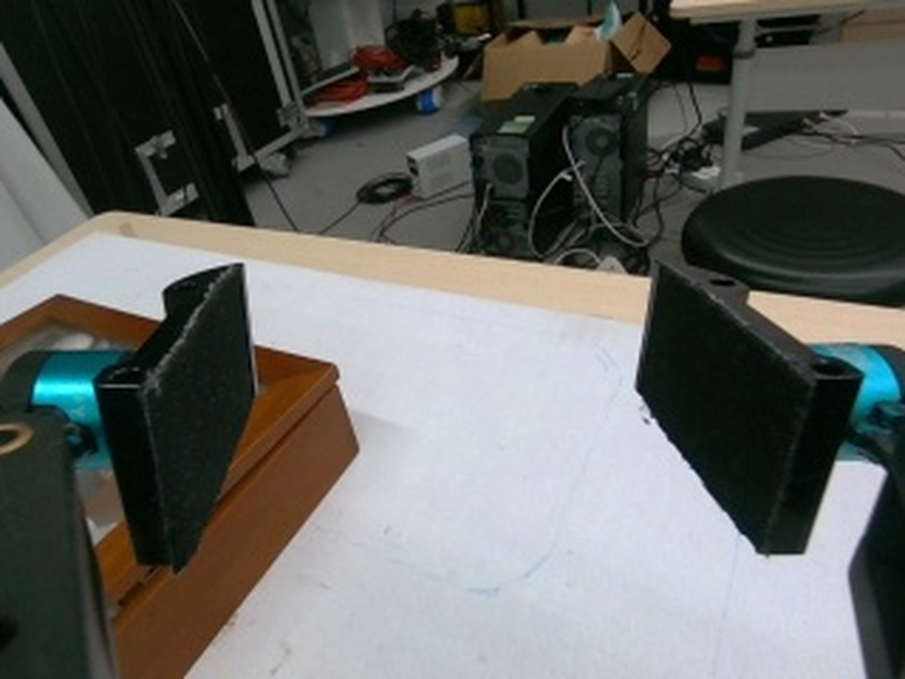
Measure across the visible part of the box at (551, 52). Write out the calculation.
Actual size ≈ 67.1 cm
Opposite edges: (484, 65), (657, 34)
Size in the image = √((657 - 484)² + (65 - 34)²) = 176 px
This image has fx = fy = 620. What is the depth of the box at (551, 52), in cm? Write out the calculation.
Distance = focal length · actual size / size in the image = 620 · 67.1 / 176 = 236.4 cm
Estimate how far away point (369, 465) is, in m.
0.337
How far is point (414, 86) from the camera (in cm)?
273.1
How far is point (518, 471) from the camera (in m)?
0.315
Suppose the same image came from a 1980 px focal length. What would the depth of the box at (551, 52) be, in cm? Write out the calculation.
Distance = focal length · actual size / size in the image = 1980 · 67.1 / 176 = 754.9 cm
